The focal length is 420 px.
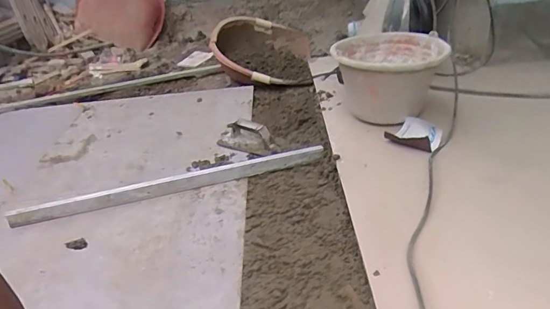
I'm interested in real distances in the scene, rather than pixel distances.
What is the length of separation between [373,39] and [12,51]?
1413 millimetres

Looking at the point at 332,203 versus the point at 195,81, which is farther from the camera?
the point at 195,81

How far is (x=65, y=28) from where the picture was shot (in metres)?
1.71

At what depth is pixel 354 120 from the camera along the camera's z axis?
95.0 cm

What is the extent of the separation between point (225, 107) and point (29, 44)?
3.022 ft

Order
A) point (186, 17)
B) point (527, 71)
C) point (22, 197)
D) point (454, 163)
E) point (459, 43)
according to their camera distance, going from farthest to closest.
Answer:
point (186, 17), point (459, 43), point (527, 71), point (22, 197), point (454, 163)

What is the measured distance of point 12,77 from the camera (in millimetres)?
1642

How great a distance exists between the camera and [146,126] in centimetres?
122.0

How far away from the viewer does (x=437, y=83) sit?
0.97m

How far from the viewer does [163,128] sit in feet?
3.97

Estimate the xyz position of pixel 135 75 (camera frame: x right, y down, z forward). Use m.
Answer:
(-0.541, -0.307, 1.623)

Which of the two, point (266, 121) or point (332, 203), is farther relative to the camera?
point (266, 121)

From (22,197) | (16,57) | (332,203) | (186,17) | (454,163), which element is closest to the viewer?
(454,163)

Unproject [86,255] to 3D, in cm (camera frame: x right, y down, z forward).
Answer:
(-35.4, 19.0, 78.5)

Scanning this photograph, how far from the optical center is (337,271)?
717mm

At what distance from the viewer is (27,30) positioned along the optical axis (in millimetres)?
1638

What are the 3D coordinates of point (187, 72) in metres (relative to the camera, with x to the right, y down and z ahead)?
(-0.348, -0.324, 1.648)

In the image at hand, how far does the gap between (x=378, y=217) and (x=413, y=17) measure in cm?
67.4

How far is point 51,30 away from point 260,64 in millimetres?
859

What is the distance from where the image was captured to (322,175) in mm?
947

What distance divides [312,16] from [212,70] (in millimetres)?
870

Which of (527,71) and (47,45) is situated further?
(47,45)

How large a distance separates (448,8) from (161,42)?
129.6 centimetres
